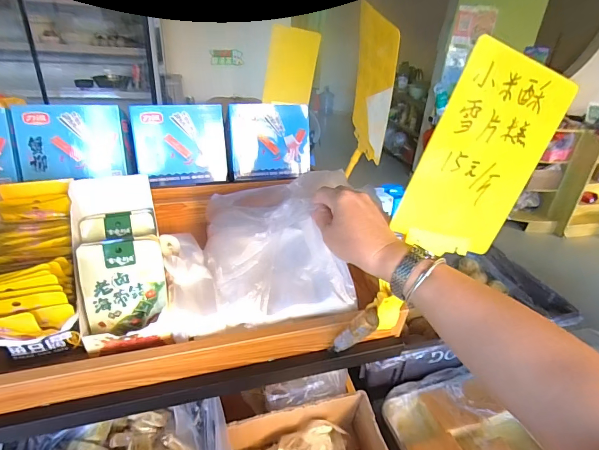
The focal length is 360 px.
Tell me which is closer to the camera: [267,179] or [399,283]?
[399,283]

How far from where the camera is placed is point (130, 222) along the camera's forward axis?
504mm

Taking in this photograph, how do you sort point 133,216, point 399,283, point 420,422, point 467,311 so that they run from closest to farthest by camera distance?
point 467,311 < point 399,283 < point 133,216 < point 420,422

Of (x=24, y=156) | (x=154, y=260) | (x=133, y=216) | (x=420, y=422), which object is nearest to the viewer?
(x=154, y=260)

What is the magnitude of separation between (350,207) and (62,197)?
15.33 inches

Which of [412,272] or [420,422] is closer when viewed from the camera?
[412,272]

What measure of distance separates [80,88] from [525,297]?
8.237ft

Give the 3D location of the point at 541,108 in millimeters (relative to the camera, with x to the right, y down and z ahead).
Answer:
(256, -123, 387)

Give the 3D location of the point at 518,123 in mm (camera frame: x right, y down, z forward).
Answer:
(233, -108, 388)

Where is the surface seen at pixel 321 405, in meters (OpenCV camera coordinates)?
(0.042, 0.343, 0.696)

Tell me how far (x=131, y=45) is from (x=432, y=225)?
97.08 inches

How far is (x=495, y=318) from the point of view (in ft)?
0.966

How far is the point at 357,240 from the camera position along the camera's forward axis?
1.221 ft

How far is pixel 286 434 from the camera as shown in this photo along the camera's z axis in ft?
2.341

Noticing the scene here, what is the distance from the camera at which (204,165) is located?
2.352 feet

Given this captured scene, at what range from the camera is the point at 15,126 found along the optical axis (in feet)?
2.016

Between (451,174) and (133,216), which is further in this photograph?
(133,216)

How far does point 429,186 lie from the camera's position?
1.297ft

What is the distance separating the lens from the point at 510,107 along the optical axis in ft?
1.239

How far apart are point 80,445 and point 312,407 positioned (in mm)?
397

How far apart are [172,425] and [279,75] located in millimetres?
866

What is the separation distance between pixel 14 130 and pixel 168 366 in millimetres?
492

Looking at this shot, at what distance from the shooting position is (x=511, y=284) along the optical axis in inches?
43.07
